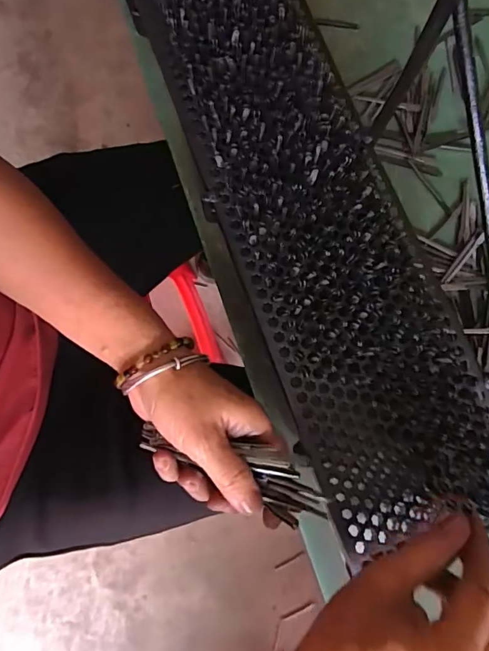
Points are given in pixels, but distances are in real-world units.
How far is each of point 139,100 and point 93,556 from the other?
3.451 ft

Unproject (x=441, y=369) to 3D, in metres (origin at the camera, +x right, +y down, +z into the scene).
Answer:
(0.147, 0.028, 0.320)

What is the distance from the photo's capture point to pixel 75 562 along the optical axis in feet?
3.298

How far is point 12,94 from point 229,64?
1.087 m

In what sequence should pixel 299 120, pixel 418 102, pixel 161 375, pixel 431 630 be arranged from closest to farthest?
pixel 431 630 → pixel 161 375 → pixel 299 120 → pixel 418 102

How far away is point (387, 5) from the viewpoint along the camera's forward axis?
0.414 meters

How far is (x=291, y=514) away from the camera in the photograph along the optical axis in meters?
0.298

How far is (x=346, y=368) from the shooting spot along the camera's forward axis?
1.076 feet

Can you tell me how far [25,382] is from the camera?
1.211ft

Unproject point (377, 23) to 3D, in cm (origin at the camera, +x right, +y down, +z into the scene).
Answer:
(14.5, -33.1, 41.5)

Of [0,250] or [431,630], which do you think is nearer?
[431,630]

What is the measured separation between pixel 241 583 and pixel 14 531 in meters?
0.680

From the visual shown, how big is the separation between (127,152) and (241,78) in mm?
217

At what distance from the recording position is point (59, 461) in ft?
1.427

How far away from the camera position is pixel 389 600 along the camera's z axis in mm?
246

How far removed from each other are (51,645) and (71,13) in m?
1.466

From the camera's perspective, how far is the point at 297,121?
32.3cm

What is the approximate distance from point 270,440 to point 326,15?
436 millimetres

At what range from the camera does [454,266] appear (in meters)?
0.388

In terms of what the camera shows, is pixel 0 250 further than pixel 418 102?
No

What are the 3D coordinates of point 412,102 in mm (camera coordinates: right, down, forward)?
(171, -230, 398)

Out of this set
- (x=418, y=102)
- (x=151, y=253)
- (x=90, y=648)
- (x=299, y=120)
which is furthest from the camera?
(x=90, y=648)

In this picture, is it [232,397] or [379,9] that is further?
[379,9]
